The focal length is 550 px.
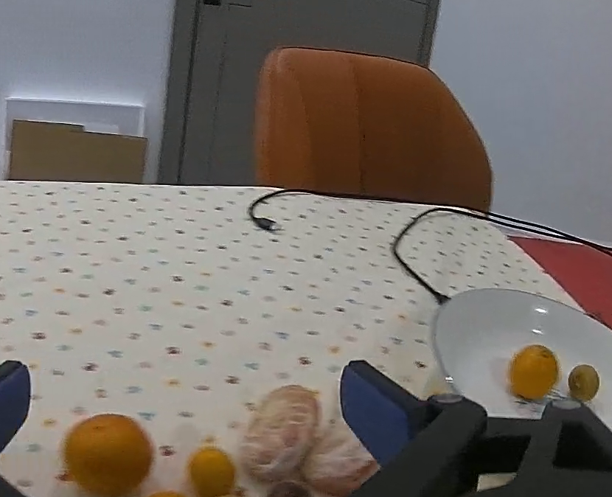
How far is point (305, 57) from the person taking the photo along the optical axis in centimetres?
75.1

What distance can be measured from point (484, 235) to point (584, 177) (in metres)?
0.707

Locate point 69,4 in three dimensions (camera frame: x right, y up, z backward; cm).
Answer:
(-71.0, 77.6, -148.0)

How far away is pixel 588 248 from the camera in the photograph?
27.65 inches

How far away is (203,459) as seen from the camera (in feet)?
0.822

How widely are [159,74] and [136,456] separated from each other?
1.630 metres

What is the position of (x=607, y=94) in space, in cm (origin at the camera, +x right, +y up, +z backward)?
(71.0, 33.7, -108.7)

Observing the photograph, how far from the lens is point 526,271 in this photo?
58.3cm

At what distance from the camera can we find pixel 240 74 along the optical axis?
172.7 cm

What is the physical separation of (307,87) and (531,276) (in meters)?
0.386

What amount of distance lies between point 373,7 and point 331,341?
162.1 centimetres

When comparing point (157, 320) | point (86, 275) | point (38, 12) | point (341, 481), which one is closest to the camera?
point (341, 481)

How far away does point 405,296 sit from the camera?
475 millimetres

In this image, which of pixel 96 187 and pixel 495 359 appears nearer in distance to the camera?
pixel 495 359

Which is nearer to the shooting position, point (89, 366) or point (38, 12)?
point (89, 366)

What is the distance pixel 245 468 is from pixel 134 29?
161.4 centimetres

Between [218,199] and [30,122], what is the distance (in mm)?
1285

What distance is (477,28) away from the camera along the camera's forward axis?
1582 millimetres

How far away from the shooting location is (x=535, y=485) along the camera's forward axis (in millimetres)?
68

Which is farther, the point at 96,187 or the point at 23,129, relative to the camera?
the point at 23,129

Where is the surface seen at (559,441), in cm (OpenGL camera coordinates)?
(4.6, -3.3, -8.4)

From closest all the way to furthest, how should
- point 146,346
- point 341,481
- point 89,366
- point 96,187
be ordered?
point 341,481 → point 89,366 → point 146,346 → point 96,187

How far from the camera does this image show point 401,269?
521 millimetres
